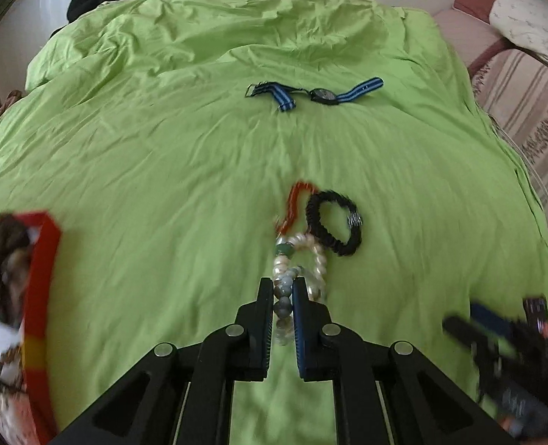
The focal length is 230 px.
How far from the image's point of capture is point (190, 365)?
0.064 meters

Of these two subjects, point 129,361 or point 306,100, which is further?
point 306,100

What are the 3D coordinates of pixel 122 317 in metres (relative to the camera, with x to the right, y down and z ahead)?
(-0.109, 0.067, 0.130)

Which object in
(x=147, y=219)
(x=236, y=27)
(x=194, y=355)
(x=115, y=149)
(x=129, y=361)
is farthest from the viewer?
(x=236, y=27)

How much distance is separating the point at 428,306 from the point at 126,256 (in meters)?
0.252

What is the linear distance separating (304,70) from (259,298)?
14.65 inches

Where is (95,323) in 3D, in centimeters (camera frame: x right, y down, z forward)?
(-13.4, 7.4, 12.3)

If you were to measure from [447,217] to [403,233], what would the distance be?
0.246 ft

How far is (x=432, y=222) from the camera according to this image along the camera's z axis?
0.679 ft

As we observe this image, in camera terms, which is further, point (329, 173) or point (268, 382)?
point (329, 173)

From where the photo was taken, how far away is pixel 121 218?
0.171 meters

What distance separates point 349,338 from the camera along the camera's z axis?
0.238 ft

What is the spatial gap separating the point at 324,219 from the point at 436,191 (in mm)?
160

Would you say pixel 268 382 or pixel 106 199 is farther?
pixel 106 199

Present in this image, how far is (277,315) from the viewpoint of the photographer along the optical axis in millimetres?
115

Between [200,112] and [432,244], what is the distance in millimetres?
302

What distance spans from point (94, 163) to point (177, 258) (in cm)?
17.1

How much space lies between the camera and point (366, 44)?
1.084 feet

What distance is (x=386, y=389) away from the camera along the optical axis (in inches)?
2.22

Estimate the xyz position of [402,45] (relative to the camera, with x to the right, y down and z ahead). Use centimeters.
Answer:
(24.6, -35.0, 30.3)

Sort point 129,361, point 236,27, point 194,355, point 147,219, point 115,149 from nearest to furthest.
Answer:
point 194,355 < point 129,361 < point 147,219 < point 115,149 < point 236,27

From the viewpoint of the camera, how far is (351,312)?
154 millimetres

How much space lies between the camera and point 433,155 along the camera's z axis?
267 millimetres
